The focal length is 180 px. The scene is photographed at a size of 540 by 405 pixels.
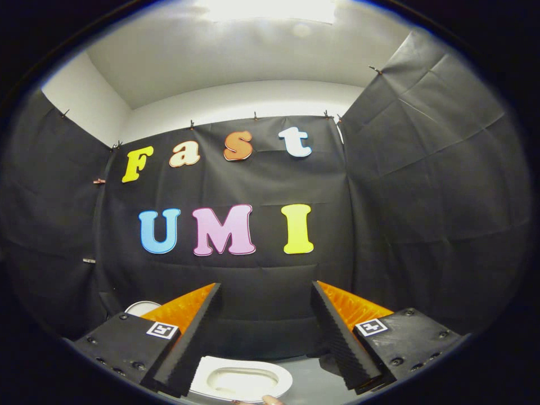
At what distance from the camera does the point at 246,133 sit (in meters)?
1.205

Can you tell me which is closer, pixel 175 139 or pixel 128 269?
pixel 128 269

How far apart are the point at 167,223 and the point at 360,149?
1305 mm

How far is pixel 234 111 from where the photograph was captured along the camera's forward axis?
1756mm

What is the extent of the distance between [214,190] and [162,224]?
42.7cm

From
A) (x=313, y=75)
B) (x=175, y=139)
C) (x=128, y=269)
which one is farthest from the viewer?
(x=313, y=75)

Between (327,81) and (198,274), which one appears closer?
(198,274)

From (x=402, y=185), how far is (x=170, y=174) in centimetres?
137.1

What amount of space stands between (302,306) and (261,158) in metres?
1.074

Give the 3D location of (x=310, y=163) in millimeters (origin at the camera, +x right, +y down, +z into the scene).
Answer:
(257, -283, 1117)

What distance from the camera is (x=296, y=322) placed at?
851mm

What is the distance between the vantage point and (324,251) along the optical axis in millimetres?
956

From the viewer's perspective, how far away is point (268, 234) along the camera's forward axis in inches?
39.15

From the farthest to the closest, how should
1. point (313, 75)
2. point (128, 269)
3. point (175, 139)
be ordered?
point (313, 75) → point (175, 139) → point (128, 269)

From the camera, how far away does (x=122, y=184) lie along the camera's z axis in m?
1.079

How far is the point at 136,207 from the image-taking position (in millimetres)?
1034

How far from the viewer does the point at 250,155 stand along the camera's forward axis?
3.767ft

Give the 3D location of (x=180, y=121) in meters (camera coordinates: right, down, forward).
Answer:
(-1.039, -1.086, 1.718)

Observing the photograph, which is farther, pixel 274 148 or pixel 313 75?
pixel 313 75

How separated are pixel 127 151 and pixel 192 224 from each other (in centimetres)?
106.0

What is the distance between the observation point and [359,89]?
6.438 feet

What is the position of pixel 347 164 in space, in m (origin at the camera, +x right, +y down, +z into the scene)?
(0.508, -0.286, 1.083)

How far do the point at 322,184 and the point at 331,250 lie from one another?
449 millimetres
